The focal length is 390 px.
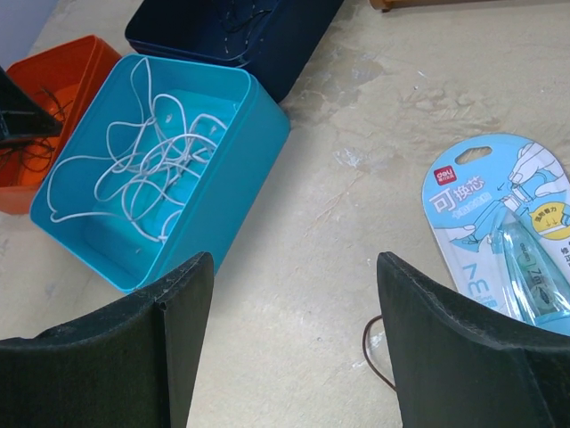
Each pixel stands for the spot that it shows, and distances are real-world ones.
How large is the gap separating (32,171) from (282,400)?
1.428 feet

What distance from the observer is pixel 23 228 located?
46.3 centimetres

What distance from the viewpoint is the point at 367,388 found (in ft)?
0.740

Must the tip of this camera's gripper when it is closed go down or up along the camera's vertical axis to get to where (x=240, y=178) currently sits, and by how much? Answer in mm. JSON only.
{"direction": "up", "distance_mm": 44}

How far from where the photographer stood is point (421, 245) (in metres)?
0.241

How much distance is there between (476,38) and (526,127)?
84 millimetres

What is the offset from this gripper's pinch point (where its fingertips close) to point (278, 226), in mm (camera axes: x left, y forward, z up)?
(9, 147, 8)

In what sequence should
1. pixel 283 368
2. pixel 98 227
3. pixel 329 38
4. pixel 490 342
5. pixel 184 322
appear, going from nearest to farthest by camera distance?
pixel 490 342 < pixel 184 322 < pixel 283 368 < pixel 329 38 < pixel 98 227

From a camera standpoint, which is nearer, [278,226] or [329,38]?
[278,226]

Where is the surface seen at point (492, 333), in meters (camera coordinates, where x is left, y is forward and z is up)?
(-0.038, 0.069, -0.022)

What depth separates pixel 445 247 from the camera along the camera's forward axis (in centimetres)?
23.1

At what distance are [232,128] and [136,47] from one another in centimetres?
18.6

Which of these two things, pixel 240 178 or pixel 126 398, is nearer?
pixel 126 398

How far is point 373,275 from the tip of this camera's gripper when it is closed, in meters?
0.115

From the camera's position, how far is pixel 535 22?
0.260 meters

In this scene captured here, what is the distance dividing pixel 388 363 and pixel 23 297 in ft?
1.272

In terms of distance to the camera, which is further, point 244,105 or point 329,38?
point 329,38

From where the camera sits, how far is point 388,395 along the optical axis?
8.62 inches

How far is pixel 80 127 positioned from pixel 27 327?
20.9cm

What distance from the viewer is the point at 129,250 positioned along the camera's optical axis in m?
0.360

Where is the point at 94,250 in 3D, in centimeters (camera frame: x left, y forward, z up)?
(18.2, 37.5, -3.5)

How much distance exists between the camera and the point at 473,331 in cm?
7.2

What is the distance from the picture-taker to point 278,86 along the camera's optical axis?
0.330 metres

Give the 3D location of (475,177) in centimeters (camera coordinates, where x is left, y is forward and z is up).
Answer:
(-12.0, 23.9, 2.3)

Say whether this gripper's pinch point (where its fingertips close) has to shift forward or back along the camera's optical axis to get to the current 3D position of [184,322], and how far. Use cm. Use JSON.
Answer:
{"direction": "back", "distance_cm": 3.8}

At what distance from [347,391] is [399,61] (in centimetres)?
24.3

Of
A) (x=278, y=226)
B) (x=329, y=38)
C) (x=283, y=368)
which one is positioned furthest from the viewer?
(x=329, y=38)
